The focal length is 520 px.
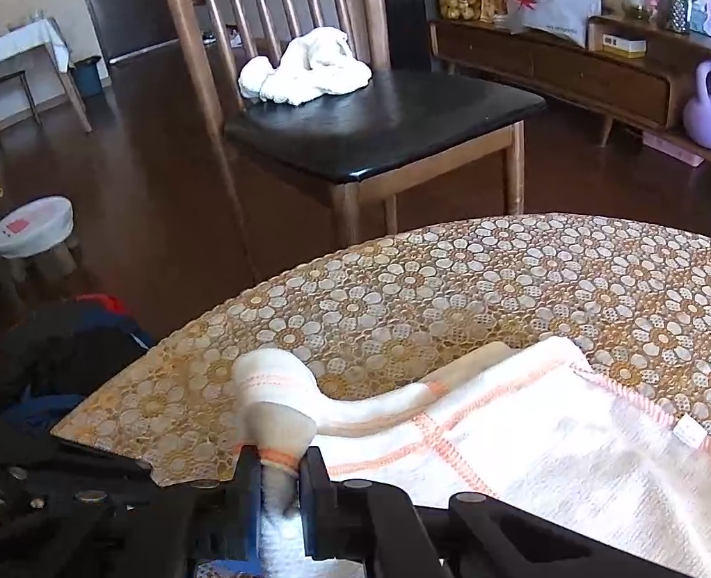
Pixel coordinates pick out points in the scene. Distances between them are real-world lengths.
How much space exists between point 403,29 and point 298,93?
1732 millimetres

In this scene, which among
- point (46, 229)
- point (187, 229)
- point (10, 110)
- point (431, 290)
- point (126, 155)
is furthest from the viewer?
point (10, 110)

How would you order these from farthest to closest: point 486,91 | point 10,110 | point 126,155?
point 10,110, point 126,155, point 486,91

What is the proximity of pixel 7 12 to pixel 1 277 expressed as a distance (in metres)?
2.867

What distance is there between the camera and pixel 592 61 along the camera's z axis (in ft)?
4.906

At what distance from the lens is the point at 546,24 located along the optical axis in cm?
154.7

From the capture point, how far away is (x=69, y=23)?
323.0 centimetres

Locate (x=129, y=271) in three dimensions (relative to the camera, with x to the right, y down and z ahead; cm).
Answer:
(-64.3, -5.8, 139.2)

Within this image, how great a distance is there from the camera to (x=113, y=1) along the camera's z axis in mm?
4144

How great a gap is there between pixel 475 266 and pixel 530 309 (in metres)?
0.056

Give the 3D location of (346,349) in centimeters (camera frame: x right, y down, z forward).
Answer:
(-0.5, 3.4, 29.6)

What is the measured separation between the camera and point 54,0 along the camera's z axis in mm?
3078

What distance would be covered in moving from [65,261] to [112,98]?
2.519 metres

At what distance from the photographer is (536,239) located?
0.373m

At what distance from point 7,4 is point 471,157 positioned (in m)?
3.958

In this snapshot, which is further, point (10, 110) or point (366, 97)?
point (10, 110)

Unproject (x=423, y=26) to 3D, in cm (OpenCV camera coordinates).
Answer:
(33.4, -117.4, 211.3)

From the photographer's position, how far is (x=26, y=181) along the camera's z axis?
86.97 inches

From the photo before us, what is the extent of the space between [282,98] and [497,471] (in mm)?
745

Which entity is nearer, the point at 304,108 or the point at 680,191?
the point at 304,108

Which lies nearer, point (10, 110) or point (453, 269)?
point (453, 269)

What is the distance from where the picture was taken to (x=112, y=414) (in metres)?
0.270

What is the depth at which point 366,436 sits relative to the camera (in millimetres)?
220
